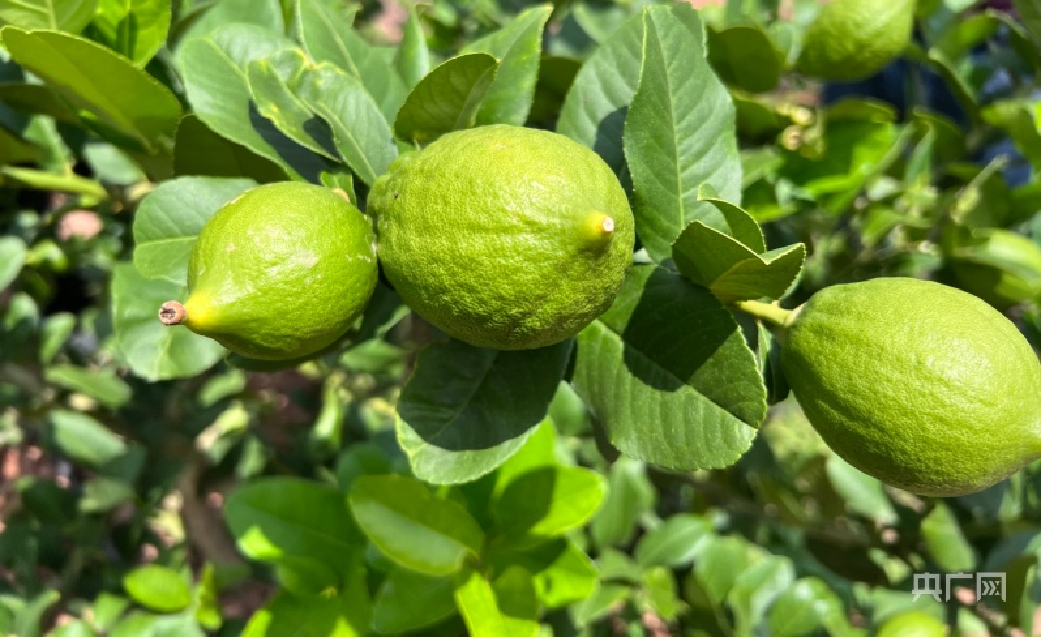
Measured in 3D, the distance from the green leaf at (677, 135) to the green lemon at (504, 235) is 0.080 metres.
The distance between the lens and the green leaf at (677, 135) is 0.307 metres.
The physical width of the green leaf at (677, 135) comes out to 0.032 metres.
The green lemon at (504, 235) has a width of 0.057 metres.
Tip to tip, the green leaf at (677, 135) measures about 0.074 metres.
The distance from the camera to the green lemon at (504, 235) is 0.256 metres.
